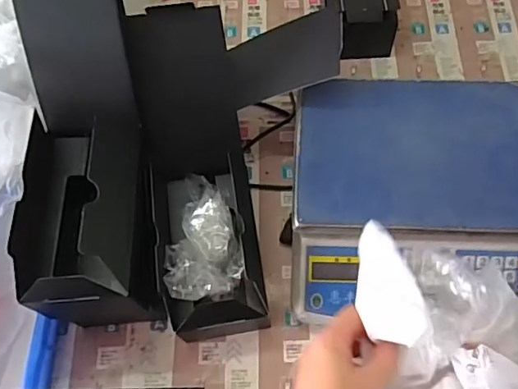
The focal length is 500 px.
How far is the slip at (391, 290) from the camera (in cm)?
34.8
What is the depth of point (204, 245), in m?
0.497
